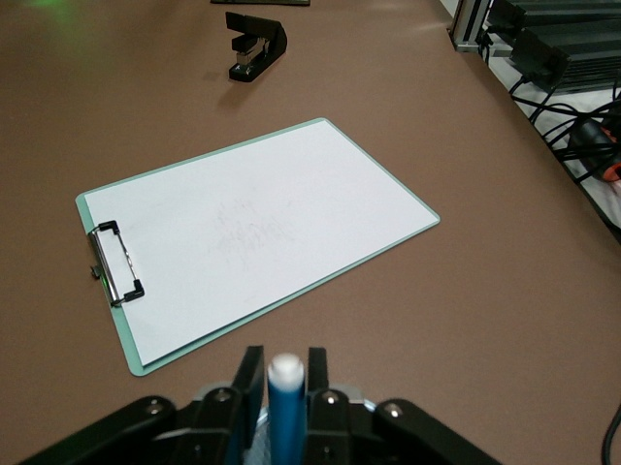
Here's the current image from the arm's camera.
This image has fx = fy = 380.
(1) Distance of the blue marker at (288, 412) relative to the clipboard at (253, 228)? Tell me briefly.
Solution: ~243 millimeters
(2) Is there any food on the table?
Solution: No, none is visible.
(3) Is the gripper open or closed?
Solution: It is closed around a blue object with a white end.
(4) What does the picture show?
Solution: A gripper holds a blue marker-like object near a clipboard with white paper on a brown table, with a black stapler behind it and cables off to the right.
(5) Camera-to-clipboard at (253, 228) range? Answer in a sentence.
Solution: The depth is 364 millimeters.
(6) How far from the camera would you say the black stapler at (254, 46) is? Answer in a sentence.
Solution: It's 564 millimeters away.
